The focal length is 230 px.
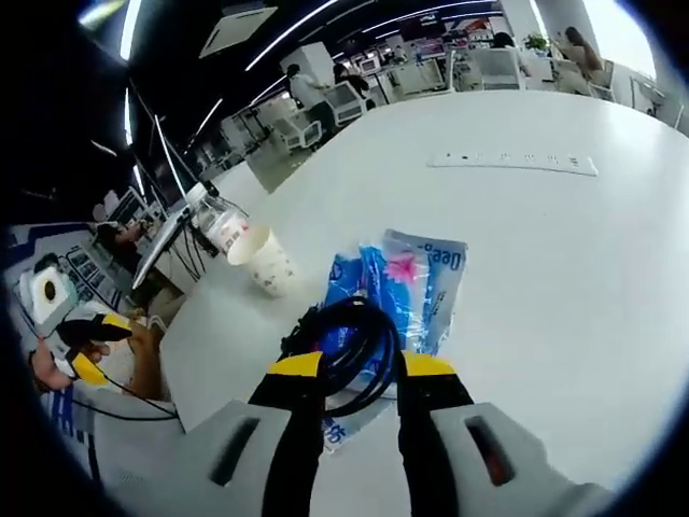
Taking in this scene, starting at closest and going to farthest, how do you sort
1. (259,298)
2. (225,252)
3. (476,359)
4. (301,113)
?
(476,359) < (225,252) < (259,298) < (301,113)

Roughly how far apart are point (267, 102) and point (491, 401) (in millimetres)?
5923

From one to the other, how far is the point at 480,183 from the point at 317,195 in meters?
0.316

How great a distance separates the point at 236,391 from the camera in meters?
0.211

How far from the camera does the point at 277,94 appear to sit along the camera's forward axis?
4.175 metres

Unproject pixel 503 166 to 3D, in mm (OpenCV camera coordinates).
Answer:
(225, -129, 275)

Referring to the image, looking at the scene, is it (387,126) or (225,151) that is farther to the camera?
(225,151)

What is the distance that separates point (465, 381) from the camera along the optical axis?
13.6 centimetres

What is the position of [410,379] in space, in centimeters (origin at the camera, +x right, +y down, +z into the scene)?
(2.1, 5.0, 7.6)

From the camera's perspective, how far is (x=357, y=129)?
28.13 inches

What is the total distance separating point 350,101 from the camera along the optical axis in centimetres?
238.7

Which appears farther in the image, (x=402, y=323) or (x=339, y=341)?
(x=339, y=341)

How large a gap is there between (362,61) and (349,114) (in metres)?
1.145

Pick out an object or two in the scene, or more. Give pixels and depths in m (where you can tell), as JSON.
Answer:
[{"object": "blue plastic pack", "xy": [415, 285], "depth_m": 0.188}, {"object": "white table", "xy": [560, 269]}, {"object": "paper cup", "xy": [264, 259], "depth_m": 0.242}]

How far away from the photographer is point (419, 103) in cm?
68.8

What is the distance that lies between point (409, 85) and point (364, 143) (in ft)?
17.022

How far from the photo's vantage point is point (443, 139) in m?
0.406

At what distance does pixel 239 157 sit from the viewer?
4.713m
